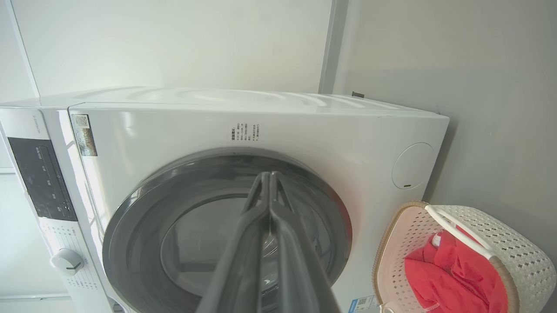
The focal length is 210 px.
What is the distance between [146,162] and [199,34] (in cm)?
69.6

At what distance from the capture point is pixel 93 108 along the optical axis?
0.326 m

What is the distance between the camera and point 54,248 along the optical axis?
0.453 m

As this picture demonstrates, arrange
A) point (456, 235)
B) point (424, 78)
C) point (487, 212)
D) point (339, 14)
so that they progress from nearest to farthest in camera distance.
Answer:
point (456, 235) < point (487, 212) < point (424, 78) < point (339, 14)

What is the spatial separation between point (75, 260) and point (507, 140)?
0.895 metres

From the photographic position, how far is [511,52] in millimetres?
358

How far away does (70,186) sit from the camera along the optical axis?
389mm

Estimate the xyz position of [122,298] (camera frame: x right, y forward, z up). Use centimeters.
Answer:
(-32.3, 43.4, -25.9)

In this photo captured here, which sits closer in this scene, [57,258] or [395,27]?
[57,258]

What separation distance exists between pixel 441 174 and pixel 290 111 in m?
0.398

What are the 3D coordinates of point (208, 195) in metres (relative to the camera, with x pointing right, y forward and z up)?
(-0.130, 0.398, -0.040)

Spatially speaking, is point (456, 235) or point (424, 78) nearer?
point (456, 235)

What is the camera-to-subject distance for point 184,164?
35.5 centimetres

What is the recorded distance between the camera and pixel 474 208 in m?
0.424

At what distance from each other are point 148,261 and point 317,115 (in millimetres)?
435

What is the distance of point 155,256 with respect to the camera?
1.408ft

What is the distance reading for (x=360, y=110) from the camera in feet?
1.506

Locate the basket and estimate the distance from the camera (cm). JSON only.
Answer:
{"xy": [514, 248], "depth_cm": 30.2}
